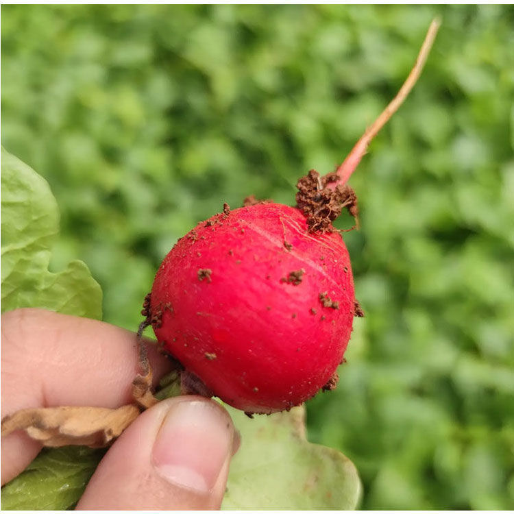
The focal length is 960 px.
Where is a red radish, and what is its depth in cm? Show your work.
Pixel: (266, 289)
Edges: (206, 385), (436, 23)
Span in the image = sqrt((436 - 206)^2 + (385 - 23)^2) = 429 px
Physical span ≈ 6.8 cm
Distance from the camera = focal length * physical span / span in the image = 960 * 6.8 / 429 = 15.2 cm
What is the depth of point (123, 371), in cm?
17.2
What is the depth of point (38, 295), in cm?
18.1
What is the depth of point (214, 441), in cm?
16.1
